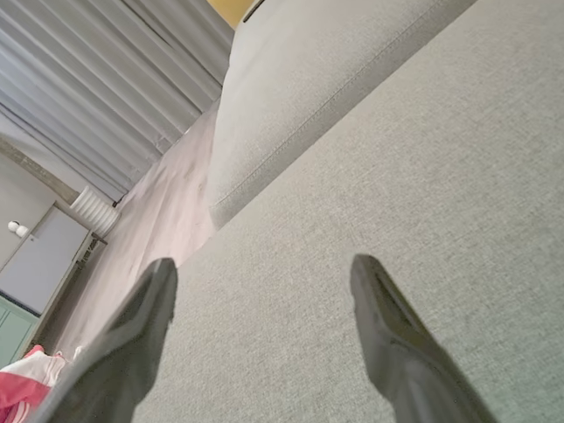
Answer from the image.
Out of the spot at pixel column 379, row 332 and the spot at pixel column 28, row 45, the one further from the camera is the spot at pixel column 28, row 45.
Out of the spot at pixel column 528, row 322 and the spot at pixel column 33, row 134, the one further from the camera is the spot at pixel column 33, row 134.
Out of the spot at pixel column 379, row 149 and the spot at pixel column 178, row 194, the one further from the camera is the spot at pixel column 178, row 194.
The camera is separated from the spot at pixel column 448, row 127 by 11.1 inches.
